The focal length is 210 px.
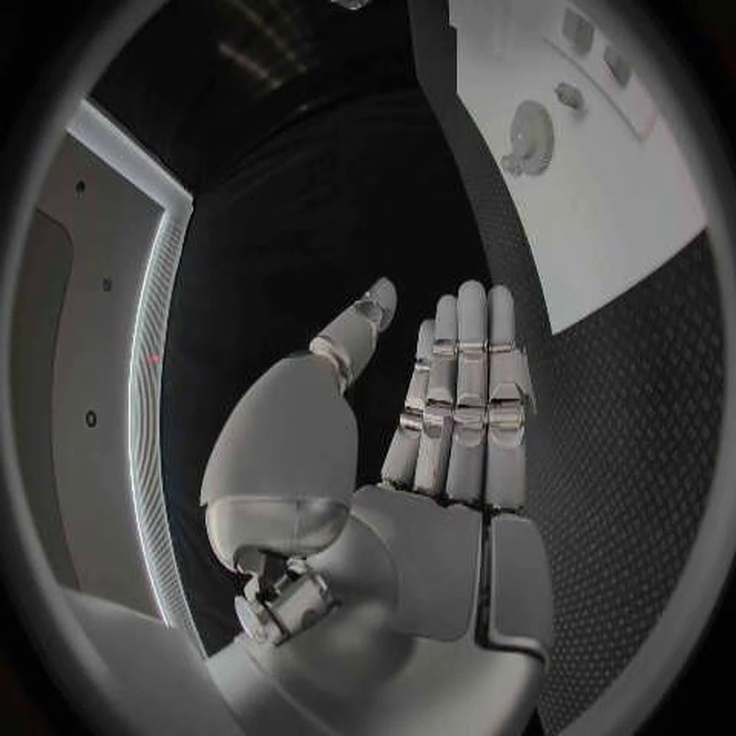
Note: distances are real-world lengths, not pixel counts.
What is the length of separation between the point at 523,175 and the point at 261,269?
101.8cm

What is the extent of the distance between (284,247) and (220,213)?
89.0 centimetres

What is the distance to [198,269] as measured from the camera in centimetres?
109.8

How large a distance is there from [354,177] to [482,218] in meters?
0.747

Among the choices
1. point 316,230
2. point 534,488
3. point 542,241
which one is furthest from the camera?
point 316,230

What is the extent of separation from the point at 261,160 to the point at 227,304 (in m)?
0.968

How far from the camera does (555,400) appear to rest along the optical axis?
0.614 feet

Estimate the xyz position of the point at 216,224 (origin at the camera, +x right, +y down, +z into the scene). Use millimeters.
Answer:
(-1097, -827, 1115)

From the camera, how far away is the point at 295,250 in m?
0.828

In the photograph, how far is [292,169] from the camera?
96.2cm

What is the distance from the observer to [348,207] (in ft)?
2.586

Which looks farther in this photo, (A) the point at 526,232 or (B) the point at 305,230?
(B) the point at 305,230

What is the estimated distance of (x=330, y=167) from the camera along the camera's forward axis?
871 mm

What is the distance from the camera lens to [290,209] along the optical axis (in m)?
0.889

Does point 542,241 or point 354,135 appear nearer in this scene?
point 542,241

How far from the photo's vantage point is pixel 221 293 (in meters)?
0.950

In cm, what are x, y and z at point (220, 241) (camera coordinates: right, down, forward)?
(-98.0, -66.6, 105.3)
